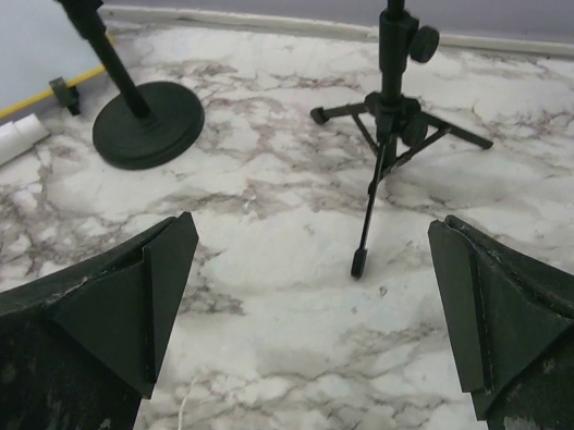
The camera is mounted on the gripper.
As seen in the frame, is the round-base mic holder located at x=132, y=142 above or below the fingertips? above
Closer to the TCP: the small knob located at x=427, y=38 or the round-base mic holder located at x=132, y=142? the small knob
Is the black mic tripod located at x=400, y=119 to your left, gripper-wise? no
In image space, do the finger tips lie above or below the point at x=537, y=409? above
